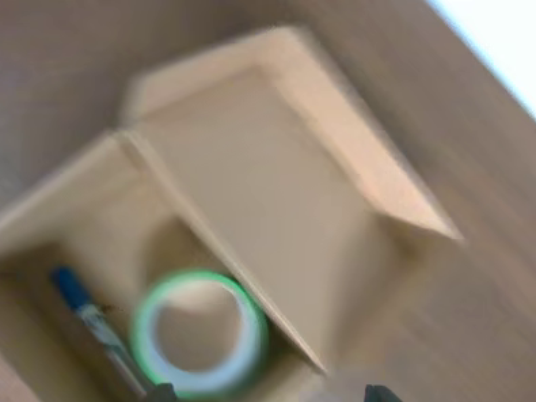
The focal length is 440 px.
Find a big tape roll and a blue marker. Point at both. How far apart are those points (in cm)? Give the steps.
Big tape roll: pixel (200, 327), depth ≈ 36.1 cm
Blue marker: pixel (64, 279), depth ≈ 34.2 cm
Gap in the image plane ≈ 11.1 cm
Depth gap = 36.1 - 34.2 = 1.9 cm
Distance = sqrt(gap in the image plane^2 + depth gap^2) = sqrt(11.1^2 + 1.9^2) = 11.3 cm
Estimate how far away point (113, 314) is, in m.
0.352
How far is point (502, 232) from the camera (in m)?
0.412
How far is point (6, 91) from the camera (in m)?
0.349
